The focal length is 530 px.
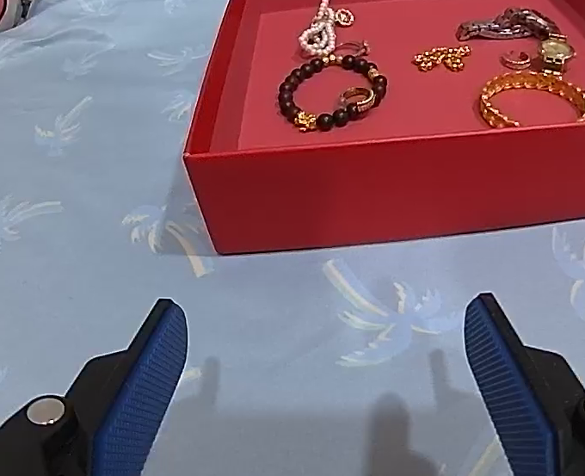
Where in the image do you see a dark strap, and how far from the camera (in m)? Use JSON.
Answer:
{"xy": [520, 32], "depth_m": 0.296}

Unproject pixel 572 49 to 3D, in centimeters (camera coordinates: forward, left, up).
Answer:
(25.7, -16.0, 10.4)

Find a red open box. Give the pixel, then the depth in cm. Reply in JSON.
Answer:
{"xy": [460, 191], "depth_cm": 18.0}

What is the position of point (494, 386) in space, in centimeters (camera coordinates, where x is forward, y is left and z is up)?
(9.8, -4.0, -3.1)

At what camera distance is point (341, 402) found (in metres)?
0.158

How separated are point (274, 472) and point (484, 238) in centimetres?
11.6

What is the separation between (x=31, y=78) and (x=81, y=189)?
16.3 centimetres

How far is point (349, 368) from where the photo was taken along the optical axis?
0.166 meters

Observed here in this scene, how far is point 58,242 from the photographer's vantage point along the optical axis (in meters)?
0.224

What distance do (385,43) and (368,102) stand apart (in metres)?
0.083

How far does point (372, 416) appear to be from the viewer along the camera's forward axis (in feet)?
0.501

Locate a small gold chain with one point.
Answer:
[440, 59]

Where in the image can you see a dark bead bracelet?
[331,96]

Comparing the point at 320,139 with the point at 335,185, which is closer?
the point at 335,185

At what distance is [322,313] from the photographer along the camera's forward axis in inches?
7.18

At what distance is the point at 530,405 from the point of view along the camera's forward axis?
3.17 inches

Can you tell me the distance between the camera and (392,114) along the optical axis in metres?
0.257

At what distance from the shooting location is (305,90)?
282 millimetres

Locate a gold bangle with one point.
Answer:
(533,101)

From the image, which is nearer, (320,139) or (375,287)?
(375,287)

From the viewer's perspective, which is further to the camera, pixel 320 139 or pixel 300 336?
pixel 320 139
